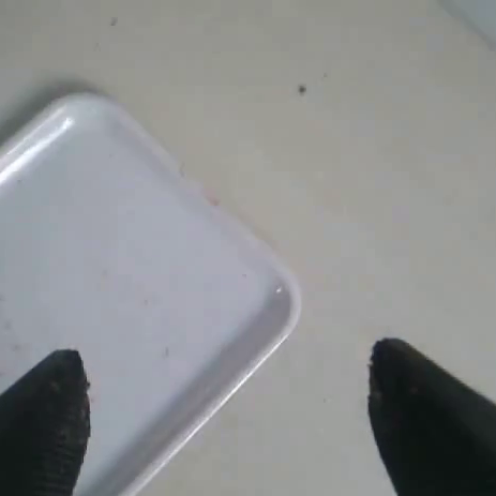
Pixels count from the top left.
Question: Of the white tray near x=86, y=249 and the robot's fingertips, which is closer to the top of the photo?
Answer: the white tray near x=86, y=249

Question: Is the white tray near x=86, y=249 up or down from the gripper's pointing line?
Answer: down

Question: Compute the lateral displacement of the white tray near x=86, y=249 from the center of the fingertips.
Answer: 7.6 cm to the left

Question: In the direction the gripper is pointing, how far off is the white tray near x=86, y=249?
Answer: 18.5 cm

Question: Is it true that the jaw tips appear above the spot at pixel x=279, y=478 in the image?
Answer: yes

